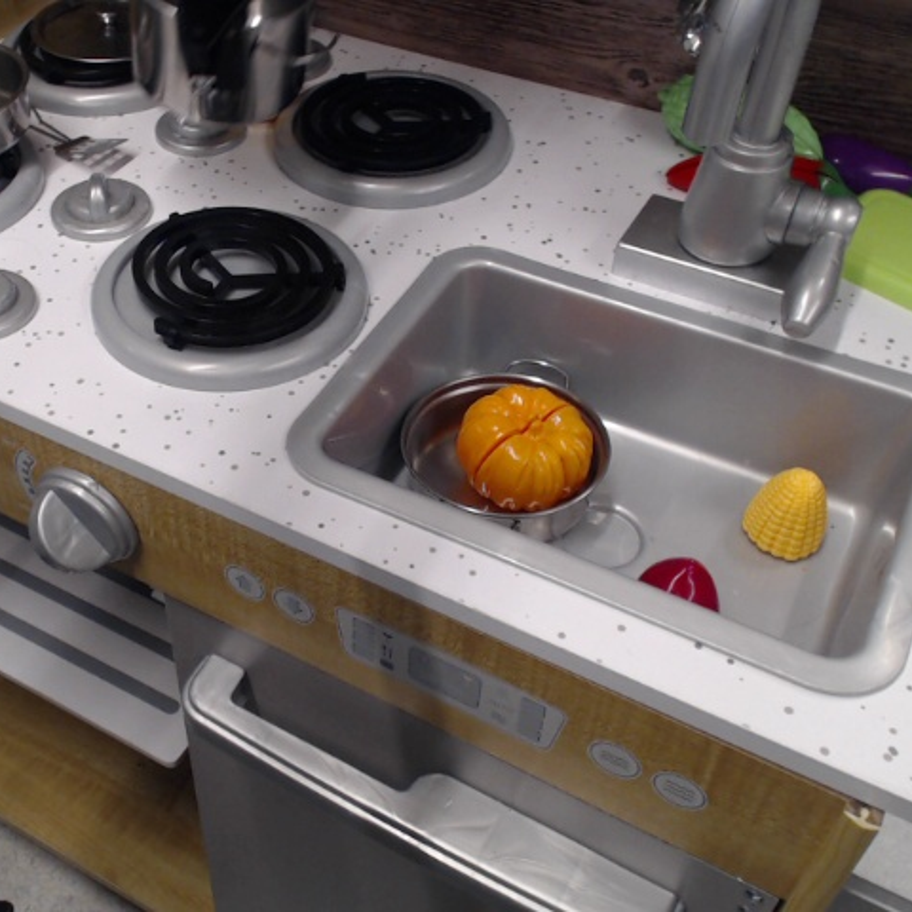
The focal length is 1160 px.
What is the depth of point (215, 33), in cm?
48.0
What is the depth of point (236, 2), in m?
0.483
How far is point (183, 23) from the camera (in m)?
0.484
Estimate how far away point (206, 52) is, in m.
0.475
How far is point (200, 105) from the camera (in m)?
0.485
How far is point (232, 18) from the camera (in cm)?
48.5
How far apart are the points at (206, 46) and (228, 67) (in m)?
0.027
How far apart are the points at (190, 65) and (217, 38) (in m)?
0.018
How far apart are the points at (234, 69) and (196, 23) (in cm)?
2.9
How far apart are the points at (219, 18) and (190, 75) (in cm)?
3.4
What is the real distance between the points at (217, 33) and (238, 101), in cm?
4.9
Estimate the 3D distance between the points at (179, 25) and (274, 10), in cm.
4.0
